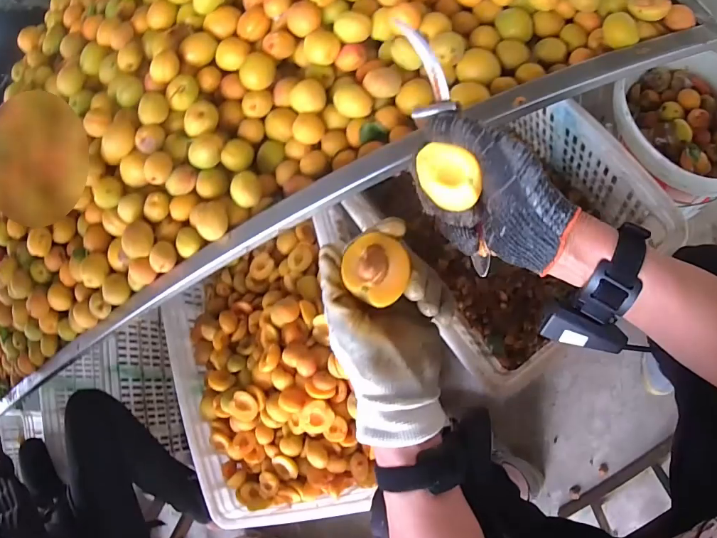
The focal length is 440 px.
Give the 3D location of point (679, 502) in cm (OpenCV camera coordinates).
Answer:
(37.2, 27.2, 35.3)

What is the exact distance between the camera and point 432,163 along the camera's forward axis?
287 millimetres

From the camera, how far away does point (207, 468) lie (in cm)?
65.8

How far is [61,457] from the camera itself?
83.9 centimetres

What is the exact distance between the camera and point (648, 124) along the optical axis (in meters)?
0.544

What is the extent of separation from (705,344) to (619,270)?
0.290ft

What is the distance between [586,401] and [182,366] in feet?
2.367

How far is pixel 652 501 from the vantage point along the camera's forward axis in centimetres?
58.3

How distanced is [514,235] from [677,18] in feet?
1.177

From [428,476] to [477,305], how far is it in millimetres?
489

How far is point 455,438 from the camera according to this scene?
32.4cm

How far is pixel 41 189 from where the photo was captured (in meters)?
0.527

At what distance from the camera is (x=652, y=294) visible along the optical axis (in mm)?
243

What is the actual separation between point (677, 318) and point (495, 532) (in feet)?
0.802

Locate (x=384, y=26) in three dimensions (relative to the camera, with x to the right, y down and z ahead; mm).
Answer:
(23, -272, 434)

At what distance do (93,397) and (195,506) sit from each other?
0.340m

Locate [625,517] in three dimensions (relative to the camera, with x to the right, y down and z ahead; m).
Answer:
(0.481, 0.453, 0.591)

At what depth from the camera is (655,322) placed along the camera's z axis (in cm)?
24.7
